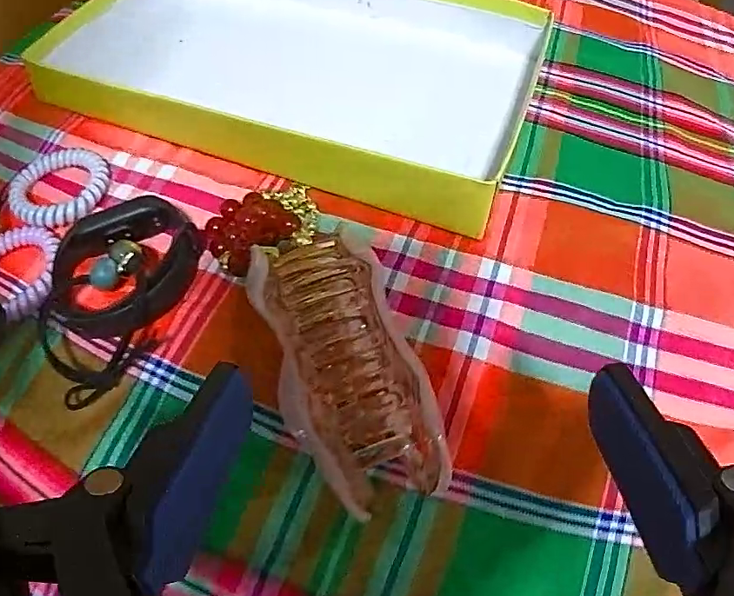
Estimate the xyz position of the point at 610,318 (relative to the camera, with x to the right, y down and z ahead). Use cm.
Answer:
(9.3, 1.0, 19.2)

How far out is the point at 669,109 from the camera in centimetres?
25.9

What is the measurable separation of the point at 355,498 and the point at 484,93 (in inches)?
8.49

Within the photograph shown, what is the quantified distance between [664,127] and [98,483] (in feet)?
0.98

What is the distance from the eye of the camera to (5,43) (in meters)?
0.92

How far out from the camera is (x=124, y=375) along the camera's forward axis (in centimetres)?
18.3

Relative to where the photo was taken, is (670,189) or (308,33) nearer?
(670,189)

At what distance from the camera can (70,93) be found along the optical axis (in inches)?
9.64

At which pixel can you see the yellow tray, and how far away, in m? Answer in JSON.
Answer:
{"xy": [264, 146], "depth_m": 0.213}

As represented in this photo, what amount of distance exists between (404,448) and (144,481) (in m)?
0.07

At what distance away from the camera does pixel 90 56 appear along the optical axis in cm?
28.5

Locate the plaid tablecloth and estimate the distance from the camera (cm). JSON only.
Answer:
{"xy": [682, 207], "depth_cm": 22.0}

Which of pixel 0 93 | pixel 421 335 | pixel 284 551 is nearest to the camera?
pixel 284 551

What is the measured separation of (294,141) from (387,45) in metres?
0.12

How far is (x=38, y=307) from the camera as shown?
0.20 m

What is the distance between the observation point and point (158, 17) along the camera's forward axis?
0.31 meters

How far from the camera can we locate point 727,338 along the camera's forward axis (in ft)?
0.60

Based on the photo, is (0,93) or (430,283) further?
(0,93)

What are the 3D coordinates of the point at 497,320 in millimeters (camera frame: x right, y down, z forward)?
(48, 9, 193)
